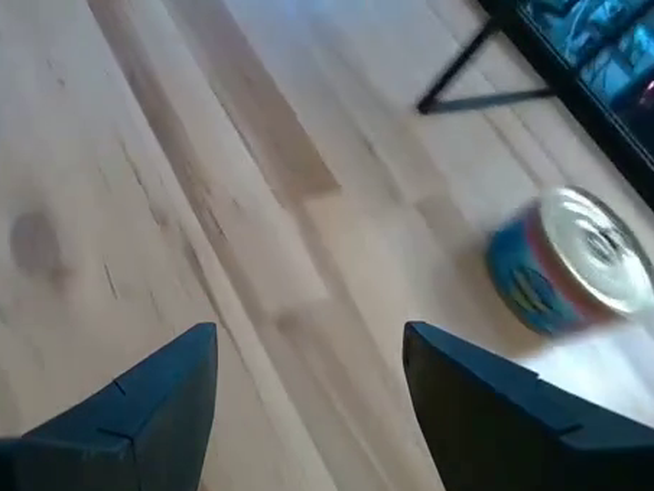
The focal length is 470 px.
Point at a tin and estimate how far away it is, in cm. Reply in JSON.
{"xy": [570, 267], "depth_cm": 23.4}
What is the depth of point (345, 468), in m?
0.180
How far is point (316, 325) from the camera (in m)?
0.206
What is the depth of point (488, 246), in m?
0.284
